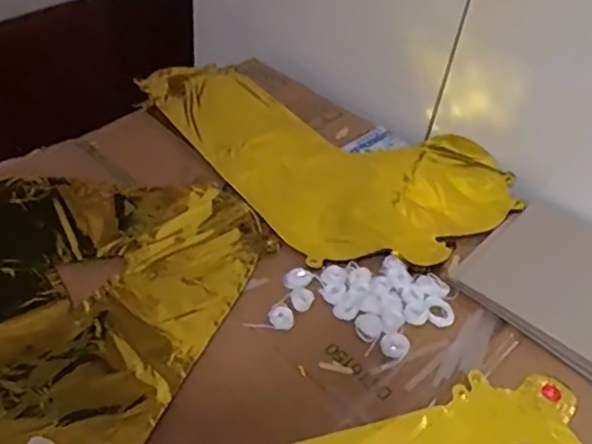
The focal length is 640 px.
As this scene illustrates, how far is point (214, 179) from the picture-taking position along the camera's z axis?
2.214 ft

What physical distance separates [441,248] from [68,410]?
0.362 meters

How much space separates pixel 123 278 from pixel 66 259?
57mm

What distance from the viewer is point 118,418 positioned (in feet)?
1.507

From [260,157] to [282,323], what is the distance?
228 millimetres

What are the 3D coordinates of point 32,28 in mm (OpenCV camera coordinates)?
(-377, -277, 900)

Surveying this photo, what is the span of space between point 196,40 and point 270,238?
22.13 inches

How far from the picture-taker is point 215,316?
534mm

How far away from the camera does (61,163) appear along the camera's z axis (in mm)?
668

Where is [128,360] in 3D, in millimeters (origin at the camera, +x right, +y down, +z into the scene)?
(-131, 109, 487)

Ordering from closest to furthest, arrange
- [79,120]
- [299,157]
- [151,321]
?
[151,321] → [299,157] → [79,120]

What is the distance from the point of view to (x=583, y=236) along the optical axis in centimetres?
64.8

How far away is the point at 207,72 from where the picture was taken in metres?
0.826

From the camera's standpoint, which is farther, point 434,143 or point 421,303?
point 434,143

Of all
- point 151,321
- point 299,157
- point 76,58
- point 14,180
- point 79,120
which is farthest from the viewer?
point 79,120

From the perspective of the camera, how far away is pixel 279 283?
1.855ft

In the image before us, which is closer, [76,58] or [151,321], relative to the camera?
[151,321]

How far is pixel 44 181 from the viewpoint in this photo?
633 millimetres

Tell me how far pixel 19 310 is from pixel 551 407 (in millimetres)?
440

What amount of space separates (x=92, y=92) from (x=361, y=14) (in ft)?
1.552

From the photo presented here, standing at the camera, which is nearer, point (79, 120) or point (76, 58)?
point (76, 58)

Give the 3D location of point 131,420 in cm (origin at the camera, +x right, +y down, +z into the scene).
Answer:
(-12.1, 14.7, 45.8)

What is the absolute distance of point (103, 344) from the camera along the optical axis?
49.6cm
